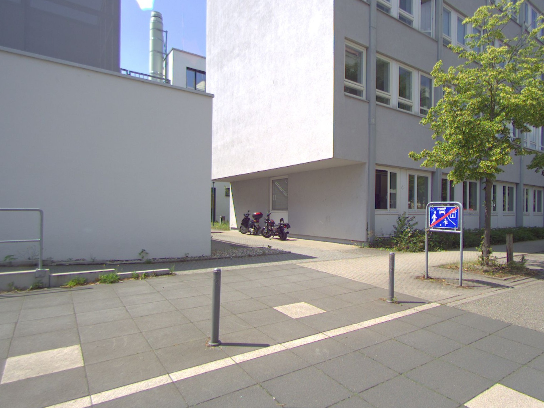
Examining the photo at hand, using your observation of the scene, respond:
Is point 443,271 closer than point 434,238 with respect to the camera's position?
Yes

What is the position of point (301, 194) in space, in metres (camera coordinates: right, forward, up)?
(1.40, 15.94, 0.41)

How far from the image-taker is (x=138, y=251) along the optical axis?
28.0 feet

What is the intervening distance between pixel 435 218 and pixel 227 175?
1396 cm

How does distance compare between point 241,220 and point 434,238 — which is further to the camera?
point 241,220

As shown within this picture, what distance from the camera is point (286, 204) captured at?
16.9 meters

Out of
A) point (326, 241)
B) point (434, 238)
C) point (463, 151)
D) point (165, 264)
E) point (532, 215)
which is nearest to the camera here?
point (463, 151)

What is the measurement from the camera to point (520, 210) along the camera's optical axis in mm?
20802

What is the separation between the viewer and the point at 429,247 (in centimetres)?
1154

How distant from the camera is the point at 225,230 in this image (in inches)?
823

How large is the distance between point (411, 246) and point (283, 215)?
7.53 metres

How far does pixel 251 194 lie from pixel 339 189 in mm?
7520

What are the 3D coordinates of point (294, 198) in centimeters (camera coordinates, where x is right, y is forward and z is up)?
(112, 1635, 28)

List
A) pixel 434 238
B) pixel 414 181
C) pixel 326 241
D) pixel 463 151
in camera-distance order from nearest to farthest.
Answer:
pixel 463 151, pixel 434 238, pixel 326 241, pixel 414 181

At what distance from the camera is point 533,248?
1205 centimetres

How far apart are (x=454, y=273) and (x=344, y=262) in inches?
102

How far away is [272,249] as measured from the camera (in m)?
10.5

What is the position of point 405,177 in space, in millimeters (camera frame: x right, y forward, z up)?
(5841, 14316, 1106)

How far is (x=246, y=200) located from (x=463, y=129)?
47.0 feet

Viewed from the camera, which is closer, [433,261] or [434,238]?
[433,261]

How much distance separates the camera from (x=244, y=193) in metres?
20.8

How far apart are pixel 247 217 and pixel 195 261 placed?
425 inches

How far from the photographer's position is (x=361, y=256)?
9.47 meters
